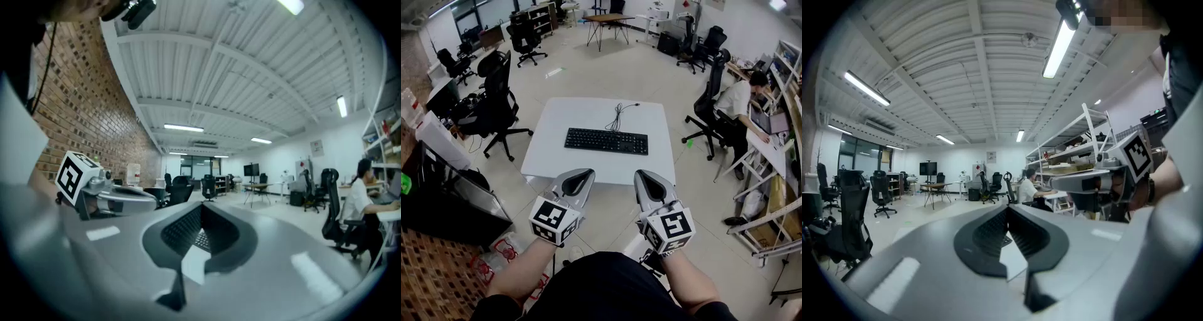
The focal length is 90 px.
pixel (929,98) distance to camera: 1.67 m
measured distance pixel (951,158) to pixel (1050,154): 4.48 m
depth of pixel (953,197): 3.63 m
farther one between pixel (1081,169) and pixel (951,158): Pixel (951,158)
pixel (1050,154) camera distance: 2.20 m
